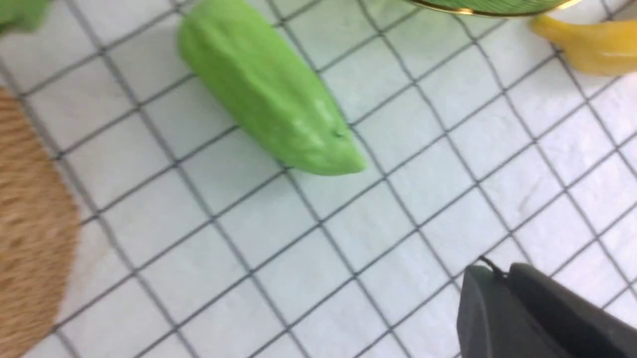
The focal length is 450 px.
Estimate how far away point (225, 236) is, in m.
0.270
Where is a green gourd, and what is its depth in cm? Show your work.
Location: (268, 105)
Edges: (238, 124), (306, 63)
Span in pixels = sqrt((306 - 238)**2 + (124 - 63)**2) = 91 px
True span ~ 5.2 cm
Depth = focal length * true span / span in pixels = 450 * 5.2 / 91 = 25.7 cm
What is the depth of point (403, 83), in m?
0.300
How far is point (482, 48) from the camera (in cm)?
31.2
